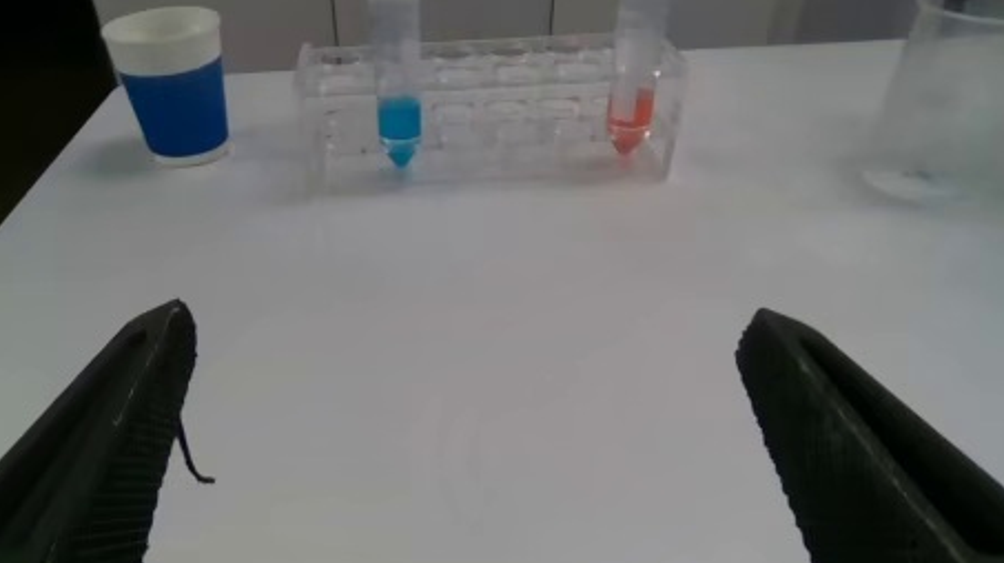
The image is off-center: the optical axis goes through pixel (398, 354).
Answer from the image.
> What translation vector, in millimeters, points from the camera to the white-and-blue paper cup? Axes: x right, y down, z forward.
(-149, -199, 449)
